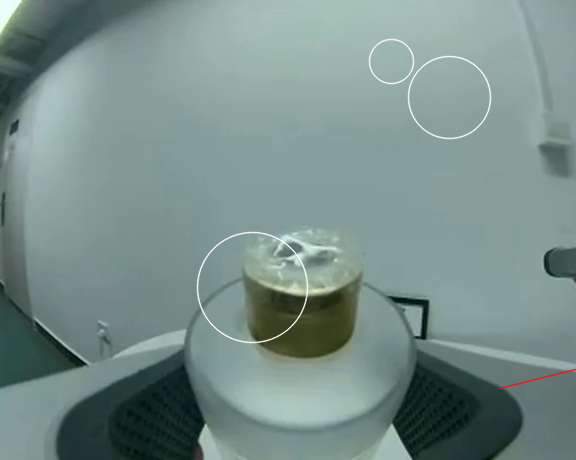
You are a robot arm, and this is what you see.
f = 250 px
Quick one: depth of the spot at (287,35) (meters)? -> 0.726
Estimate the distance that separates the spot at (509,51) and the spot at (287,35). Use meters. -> 0.703
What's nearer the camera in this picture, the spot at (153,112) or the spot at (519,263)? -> spot at (519,263)
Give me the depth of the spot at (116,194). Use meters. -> 1.035
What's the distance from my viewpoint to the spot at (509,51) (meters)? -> 0.483
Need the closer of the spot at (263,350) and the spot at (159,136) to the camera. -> spot at (263,350)
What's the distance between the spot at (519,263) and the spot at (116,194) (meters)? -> 1.506
